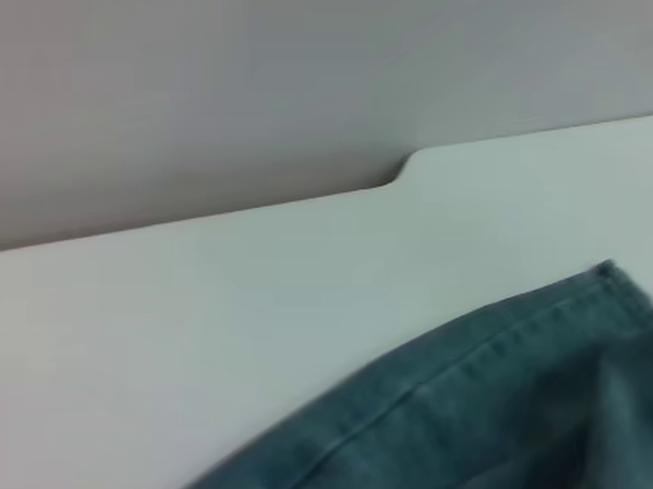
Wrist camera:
### Which is nearer to the camera, would you say: the spot at column 505, row 159 or the spot at column 40, row 265?
spot at column 40, row 265

### what depth is the spot at column 647, row 43 at
(in metres) Number only.
0.653

### Please tell me the depth of the spot at column 390, row 451 as seen from the camera. (in metres) Number only.
0.381

### Which lies at a shorter distance from the camera: the spot at column 230, row 23 or the spot at column 500, row 202?
spot at column 230, row 23

### Need depth of the spot at column 155, row 254 from the camera. (in metres) Number only.
0.415

### distance the spot at column 40, row 265 and the spot at column 500, row 202
(in metres) Number only.
0.295

### Taking depth into account, what's the distance between the spot at column 230, row 23 and the spot at column 505, row 159, in metres? Number only.
0.277

